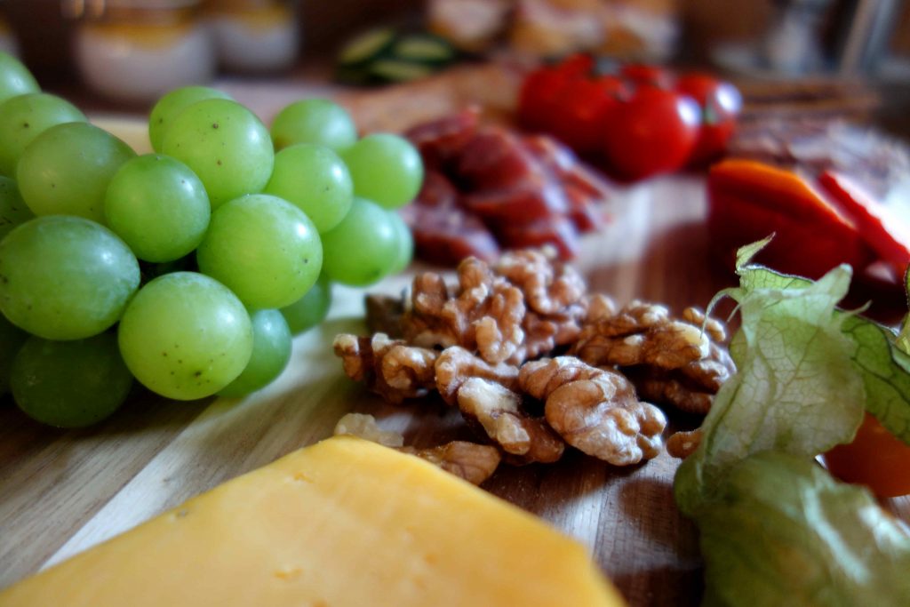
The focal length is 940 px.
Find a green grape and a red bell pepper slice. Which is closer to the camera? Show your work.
Green grape: at (186, 336), depth: about 14.7 cm
Red bell pepper slice: at (781, 216), depth: about 21.7 cm
Comparison: 14.7 < 21.7
Answer: green grape
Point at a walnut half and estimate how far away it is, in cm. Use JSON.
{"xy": [595, 409], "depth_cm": 15.8}
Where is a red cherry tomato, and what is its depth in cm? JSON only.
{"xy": [650, 133], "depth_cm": 29.0}
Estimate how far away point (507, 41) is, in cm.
39.0
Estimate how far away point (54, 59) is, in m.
0.357
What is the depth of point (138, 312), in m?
0.147
